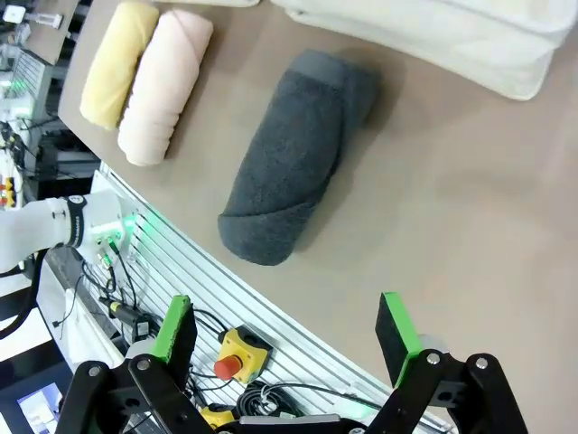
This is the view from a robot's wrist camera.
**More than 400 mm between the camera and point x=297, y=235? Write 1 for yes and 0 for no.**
0

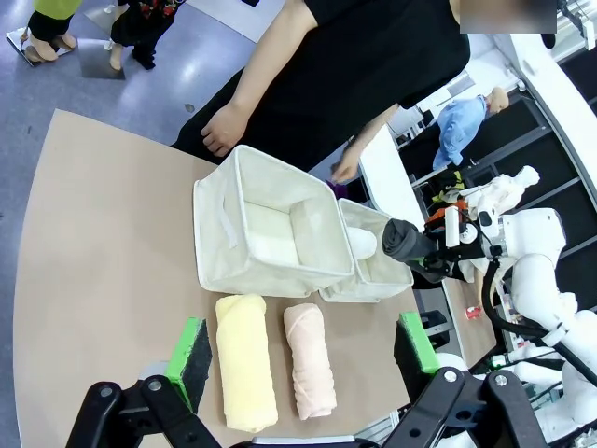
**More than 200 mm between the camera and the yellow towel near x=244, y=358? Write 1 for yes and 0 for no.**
1

